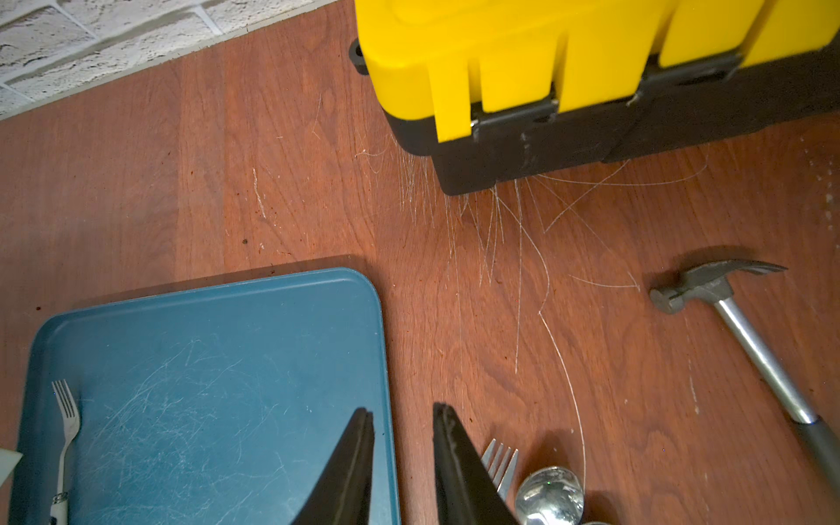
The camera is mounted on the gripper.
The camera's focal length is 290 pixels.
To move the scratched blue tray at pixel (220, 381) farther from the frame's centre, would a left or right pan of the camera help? Right.
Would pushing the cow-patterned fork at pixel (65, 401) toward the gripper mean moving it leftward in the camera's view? No.
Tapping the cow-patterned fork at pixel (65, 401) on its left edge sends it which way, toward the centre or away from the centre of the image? Toward the centre.
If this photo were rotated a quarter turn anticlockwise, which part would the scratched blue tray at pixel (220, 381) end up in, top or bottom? Bottom.
